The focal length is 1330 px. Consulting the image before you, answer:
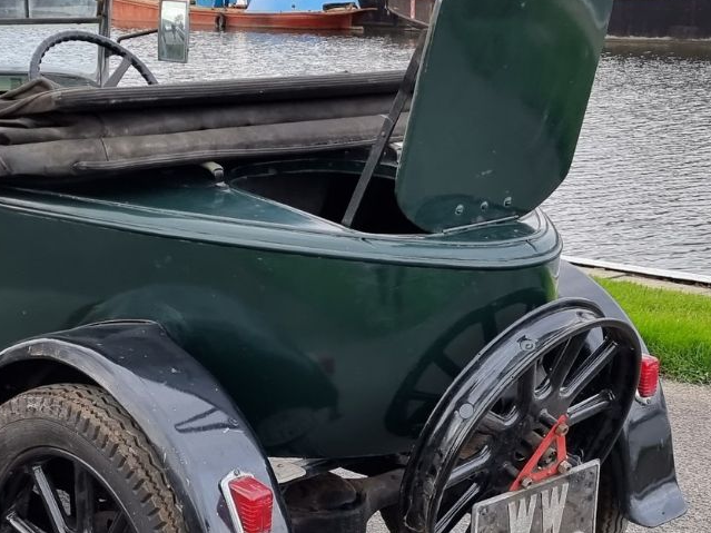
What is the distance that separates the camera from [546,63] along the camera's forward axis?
8.94ft

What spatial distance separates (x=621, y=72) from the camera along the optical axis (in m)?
29.8

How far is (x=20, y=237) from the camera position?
287cm

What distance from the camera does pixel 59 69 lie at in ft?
14.3

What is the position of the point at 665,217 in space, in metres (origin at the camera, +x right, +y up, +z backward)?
(2.98, 0.46, -12.97)

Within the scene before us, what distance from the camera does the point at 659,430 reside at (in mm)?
3319

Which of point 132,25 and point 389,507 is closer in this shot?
point 389,507

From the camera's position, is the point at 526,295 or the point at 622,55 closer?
the point at 526,295

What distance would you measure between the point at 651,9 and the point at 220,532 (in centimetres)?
3922

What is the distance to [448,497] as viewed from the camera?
301 cm

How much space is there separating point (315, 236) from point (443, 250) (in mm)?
257

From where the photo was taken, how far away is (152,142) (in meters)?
2.87

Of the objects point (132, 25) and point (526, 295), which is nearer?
point (526, 295)

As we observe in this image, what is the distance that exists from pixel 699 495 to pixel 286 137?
7.14 ft

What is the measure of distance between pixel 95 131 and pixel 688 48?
120 ft

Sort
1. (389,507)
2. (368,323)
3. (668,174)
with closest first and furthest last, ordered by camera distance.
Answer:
(368,323)
(389,507)
(668,174)

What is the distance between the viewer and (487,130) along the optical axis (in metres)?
2.72

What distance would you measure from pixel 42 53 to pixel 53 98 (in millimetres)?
1494

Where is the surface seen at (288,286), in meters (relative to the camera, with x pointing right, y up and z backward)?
(-0.13, -0.04, -2.59)

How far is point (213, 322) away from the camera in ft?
8.85

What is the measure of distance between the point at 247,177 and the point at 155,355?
28.3 inches

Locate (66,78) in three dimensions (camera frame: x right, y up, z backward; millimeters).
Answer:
(-927, 600, -4266)

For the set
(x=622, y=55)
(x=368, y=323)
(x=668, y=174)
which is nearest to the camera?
(x=368, y=323)
